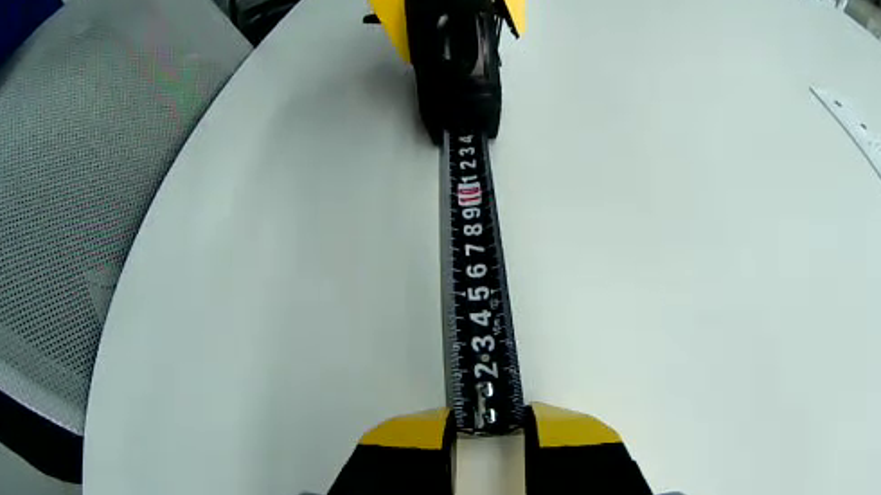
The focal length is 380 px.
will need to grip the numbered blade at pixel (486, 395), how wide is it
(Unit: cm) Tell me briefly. Around 2.2 cm, I'd say.
